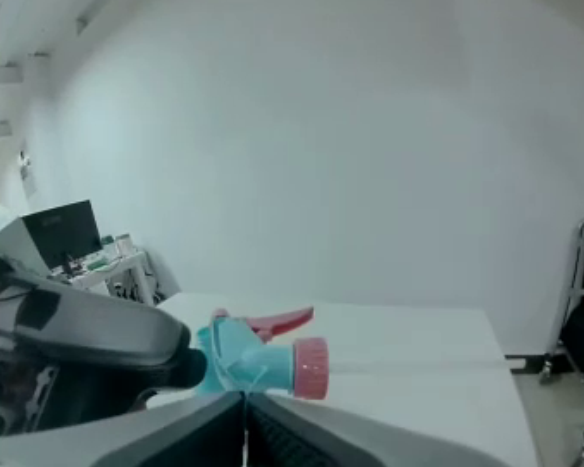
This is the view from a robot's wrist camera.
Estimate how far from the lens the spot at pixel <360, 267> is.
1.23 metres
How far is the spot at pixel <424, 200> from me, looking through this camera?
1.06 metres
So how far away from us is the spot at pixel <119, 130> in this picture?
1.56 metres
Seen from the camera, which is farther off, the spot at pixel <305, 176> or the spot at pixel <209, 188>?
The spot at pixel <209, 188>
